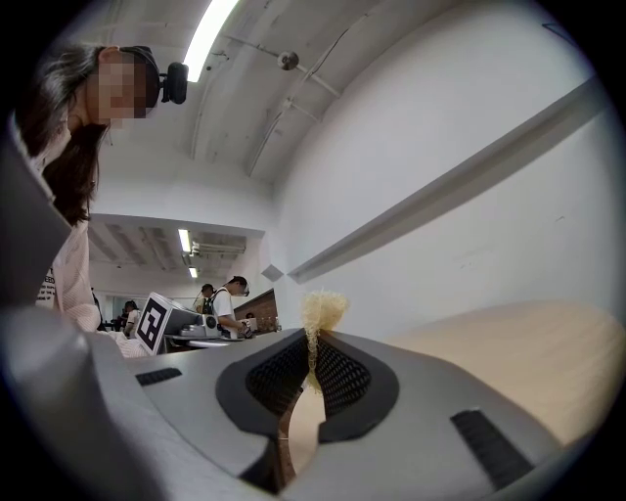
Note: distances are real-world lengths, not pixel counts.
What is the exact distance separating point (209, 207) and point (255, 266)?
152.3 cm

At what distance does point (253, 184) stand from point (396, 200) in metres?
1.947

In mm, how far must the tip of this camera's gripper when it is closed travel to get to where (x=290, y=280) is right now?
1553

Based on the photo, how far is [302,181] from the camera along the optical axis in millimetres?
1513

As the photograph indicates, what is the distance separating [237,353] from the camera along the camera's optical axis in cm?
6.3

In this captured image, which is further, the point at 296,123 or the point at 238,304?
the point at 238,304

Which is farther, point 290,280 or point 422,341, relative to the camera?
point 290,280

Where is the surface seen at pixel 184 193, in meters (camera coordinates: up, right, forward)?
(0.665, -1.447, 1.264)

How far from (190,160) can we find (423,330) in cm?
284.8

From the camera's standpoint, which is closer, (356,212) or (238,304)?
(356,212)

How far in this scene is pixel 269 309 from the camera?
92.52 inches

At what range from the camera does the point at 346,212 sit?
3.346 feet

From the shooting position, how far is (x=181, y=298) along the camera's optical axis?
3.702m

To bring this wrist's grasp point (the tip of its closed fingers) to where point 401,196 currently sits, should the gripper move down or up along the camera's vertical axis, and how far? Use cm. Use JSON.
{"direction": "up", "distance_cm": 36.5}

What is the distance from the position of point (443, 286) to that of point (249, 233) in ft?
6.219

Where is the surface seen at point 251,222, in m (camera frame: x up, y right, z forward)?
(0.367, -0.758, 1.689)

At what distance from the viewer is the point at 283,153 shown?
1.752 meters

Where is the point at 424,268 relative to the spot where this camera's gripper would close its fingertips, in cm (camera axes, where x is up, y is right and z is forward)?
(-3.4, 62.3, 60.7)

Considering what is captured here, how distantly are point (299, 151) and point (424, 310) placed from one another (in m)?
2.009

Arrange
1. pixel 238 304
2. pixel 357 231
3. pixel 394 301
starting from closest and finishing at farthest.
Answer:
pixel 394 301, pixel 357 231, pixel 238 304

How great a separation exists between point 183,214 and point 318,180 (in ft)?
4.593

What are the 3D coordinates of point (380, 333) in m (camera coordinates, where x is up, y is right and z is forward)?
(-0.534, 0.435, 0.870)

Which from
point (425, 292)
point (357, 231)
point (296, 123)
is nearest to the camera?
point (425, 292)

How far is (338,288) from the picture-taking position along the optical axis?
3.928 feet

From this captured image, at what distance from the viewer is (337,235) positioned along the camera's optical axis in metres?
1.074

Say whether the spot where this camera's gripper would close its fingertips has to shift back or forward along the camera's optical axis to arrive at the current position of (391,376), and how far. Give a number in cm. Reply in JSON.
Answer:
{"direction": "back", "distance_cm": 6.0}

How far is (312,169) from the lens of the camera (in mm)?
1382
